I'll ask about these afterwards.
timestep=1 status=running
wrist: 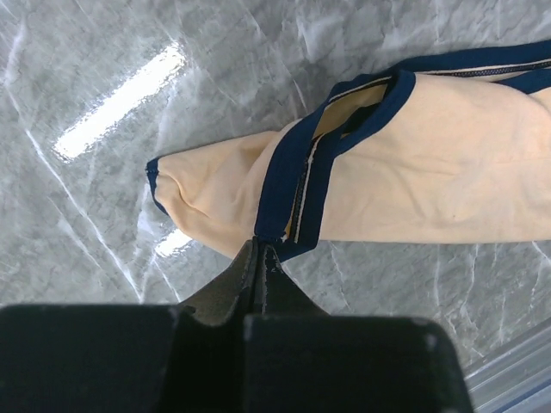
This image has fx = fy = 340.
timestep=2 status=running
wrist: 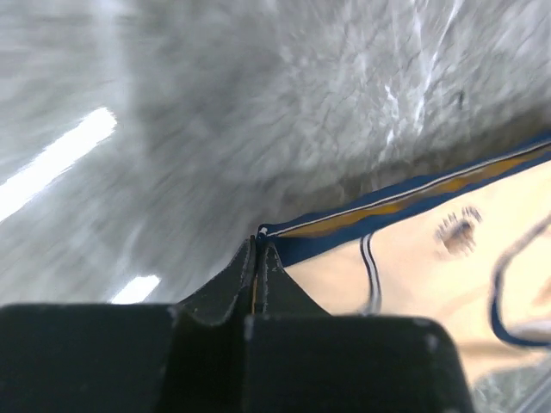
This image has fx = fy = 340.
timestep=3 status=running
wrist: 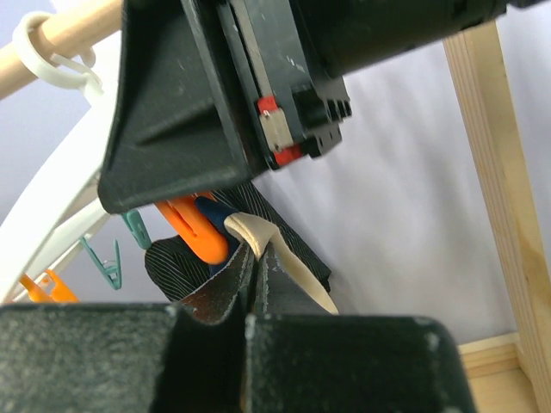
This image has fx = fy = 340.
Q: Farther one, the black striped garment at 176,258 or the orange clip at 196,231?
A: black striped garment
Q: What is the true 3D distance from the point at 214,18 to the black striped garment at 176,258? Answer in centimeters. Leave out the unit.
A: 40.5
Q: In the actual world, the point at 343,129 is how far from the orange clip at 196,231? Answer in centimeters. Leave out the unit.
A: 32.3
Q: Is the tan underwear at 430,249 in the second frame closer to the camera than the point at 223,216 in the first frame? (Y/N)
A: N
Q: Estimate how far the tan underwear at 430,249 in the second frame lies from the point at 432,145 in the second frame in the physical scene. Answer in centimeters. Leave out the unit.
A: 6.5
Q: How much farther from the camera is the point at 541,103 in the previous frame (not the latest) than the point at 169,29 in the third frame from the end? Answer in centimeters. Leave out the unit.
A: 6.5
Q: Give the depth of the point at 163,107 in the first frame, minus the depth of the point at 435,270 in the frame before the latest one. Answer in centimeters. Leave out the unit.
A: -5.0
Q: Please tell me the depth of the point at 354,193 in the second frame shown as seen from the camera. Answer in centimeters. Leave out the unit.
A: 19.1
